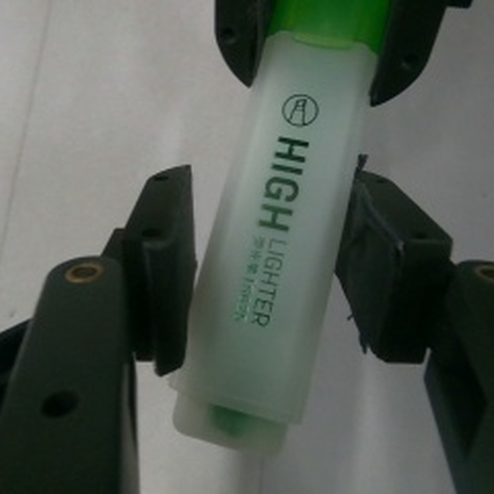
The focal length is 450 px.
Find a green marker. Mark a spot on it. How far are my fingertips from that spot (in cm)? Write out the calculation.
Where the fingertips would meet: at (254, 227), depth ≈ 10.8 cm
Green marker: at (241, 381), depth ≈ 7.3 cm
Ahead = object depth - fingertip depth = 7.3 - 10.8 = -3.5 cm
Right of the fingertips ≈ -0.4 cm
Down from the fingertips ≈ 2.7 cm
Total distance = √(ahead² + right² + down²) = √((-3.5)² + (-0.4)² + 2.7²) = 4.4 cm
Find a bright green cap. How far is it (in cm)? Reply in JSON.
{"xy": [326, 23], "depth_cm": 8.2}
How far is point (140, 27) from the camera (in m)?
0.16
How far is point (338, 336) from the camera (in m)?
0.13
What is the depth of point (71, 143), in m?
0.15
